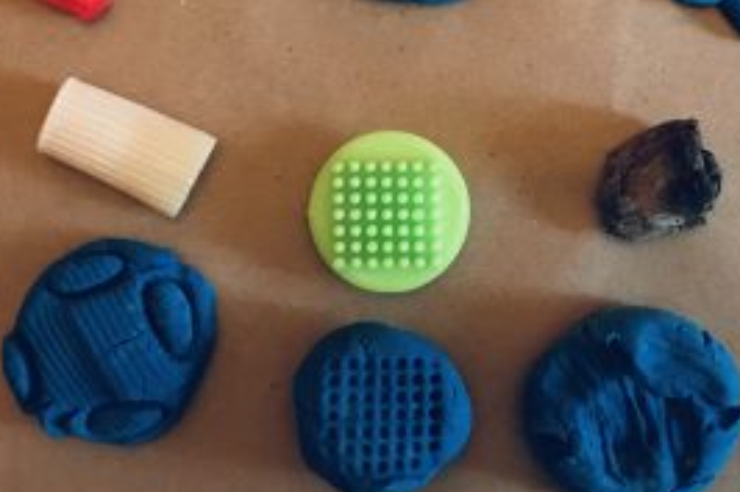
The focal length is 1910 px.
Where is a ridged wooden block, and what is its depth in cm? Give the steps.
Pixel: (126, 145)
Edges: (51, 112), (196, 176)
Span in pixels = sqrt((196 - 51)^2 + (176 - 112)^2) = 158 px
True span ≈ 3.5 cm
Depth = focal length * true span / span in pixels = 1910 * 3.5 / 158 = 42.3 cm
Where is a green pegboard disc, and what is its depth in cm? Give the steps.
Pixel: (390, 212)
Edges: (324, 257), (454, 168)
Span in pixels = sqrt((454 - 324)^2 + (257 - 168)^2) = 158 px
True span ≈ 3.5 cm
Depth = focal length * true span / span in pixels = 1910 * 3.5 / 158 = 42.3 cm
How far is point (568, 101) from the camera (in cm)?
43.8
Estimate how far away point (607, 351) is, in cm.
41.8
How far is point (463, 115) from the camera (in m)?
0.437
